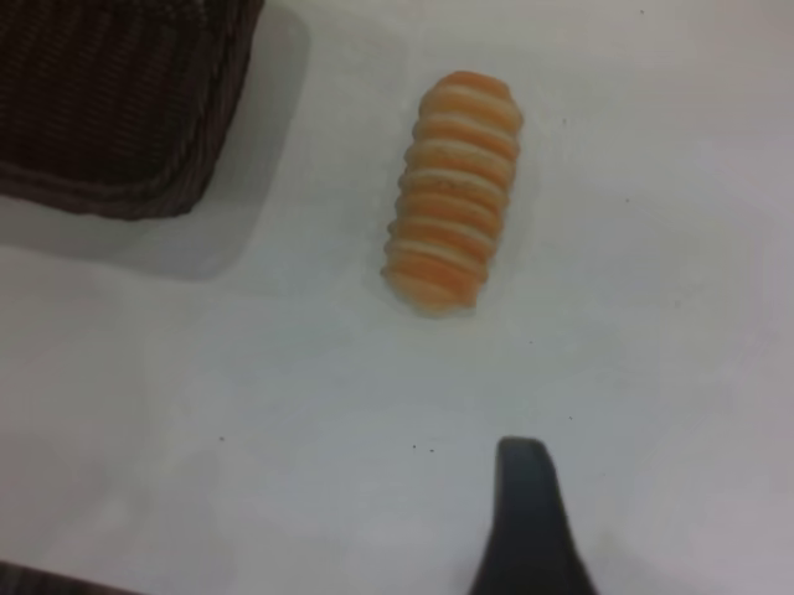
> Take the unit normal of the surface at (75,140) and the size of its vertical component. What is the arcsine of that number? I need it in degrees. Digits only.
89
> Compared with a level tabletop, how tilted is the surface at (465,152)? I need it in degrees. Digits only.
7
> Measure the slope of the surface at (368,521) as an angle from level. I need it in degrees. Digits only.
0
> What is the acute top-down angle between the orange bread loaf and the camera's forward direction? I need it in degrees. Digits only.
17
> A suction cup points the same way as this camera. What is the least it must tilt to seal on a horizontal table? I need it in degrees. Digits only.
19
